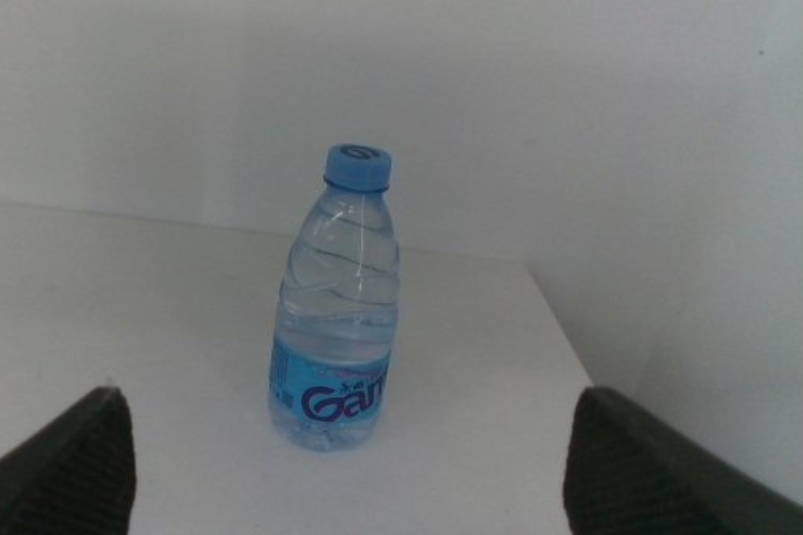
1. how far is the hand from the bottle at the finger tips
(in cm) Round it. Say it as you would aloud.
twenty-four centimetres
